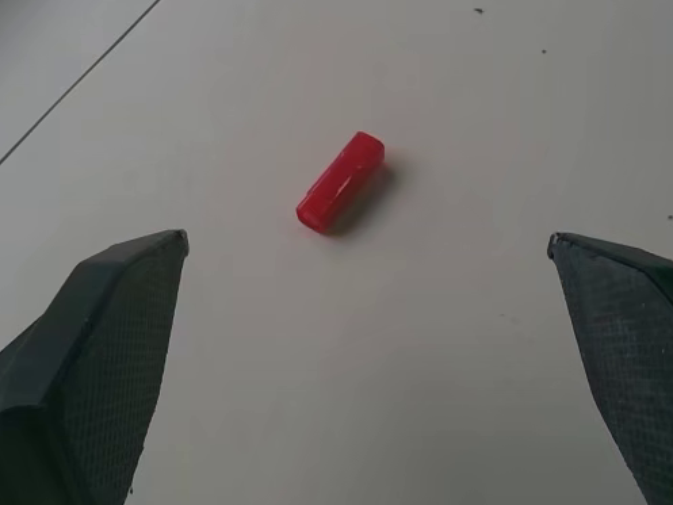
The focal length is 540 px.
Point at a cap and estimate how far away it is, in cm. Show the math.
Location: (341, 180)
Opposite edges: (307, 225), (377, 139)
Size in the image = √((377 - 307)² + (225 - 139)²) = 111 px
Actual size ≈ 3.3 cm
Distance from the camera = focal length × actual size / size in the image = 540 × 3.3 / 111 = 16.1 cm
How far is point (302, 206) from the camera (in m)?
0.149
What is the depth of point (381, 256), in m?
0.145
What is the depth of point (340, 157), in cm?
15.6
